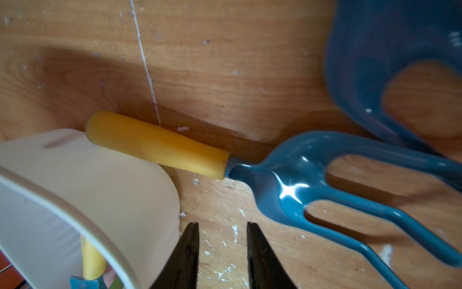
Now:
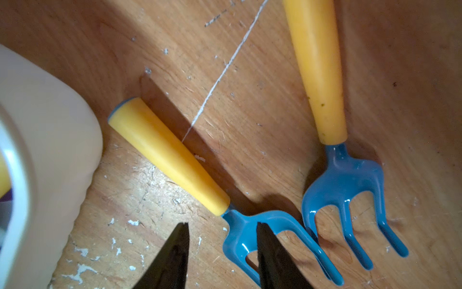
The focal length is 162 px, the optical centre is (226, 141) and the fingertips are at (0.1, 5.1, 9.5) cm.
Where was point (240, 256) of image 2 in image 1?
[295, 214]
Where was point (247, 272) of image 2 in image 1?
[323, 235]
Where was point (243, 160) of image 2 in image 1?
[220, 99]
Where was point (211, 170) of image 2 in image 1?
[200, 134]
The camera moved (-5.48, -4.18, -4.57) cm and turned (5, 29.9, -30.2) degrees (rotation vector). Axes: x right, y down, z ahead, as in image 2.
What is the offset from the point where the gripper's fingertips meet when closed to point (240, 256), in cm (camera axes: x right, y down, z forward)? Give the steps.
Match in image 1: (295, 214)
Lens distortion: small
With the camera's turn undone = (295, 214) rotated by (-5, -29.9, 30.2) degrees = (161, 234)
Disparity in x = 161 − 240 = -79 px
Pixels from centre = 161 − 226 = -65 px
Depth = (focal length × move right − pixels from centre × move ahead) ÷ disparity = (162 × (-5.48) − (-65) × (-4.57)) ÷ (-79) = (-887.76 − 297.05) ÷ (-79) = -1184.81 ÷ (-79) = 15.0 cm
Right of the camera ≈ 1.3 cm
Down from the camera ≈ 9.9 cm
Offset = (right, down, depth) − fingertips = (1.3, 9.9, 15.0) − (0.1, 5.1, 9.5) = (1.2, 4.8, 5.5) cm
Between the fingers? no
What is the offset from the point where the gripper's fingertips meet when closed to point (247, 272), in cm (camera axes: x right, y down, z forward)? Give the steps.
Match in image 1: (323, 235)
Lens distortion: small
With the camera's turn undone = (323, 235) rotated by (-5, -29.9, 30.2) degrees = (175, 261)
Disparity in x = 175 − 247 = -72 px
Pixels from centre = 175 − 226 = -51 px
Depth = (focal length × move right − pixels from centre × move ahead) ÷ disparity = (162 × (-5.48) − (-51) × (-4.57)) ÷ (-72) = (-887.76 − 233.07) ÷ (-72) = -1120.83 ÷ (-72) = 15.6 cm
Right of the camera ≈ 2.0 cm
Down from the camera ≈ 11.7 cm
Offset = (right, down, depth) − fingertips = (2.0, 11.7, 15.6) − (0.1, 5.1, 9.5) = (1.9, 6.6, 6.1) cm
Between the fingers? no
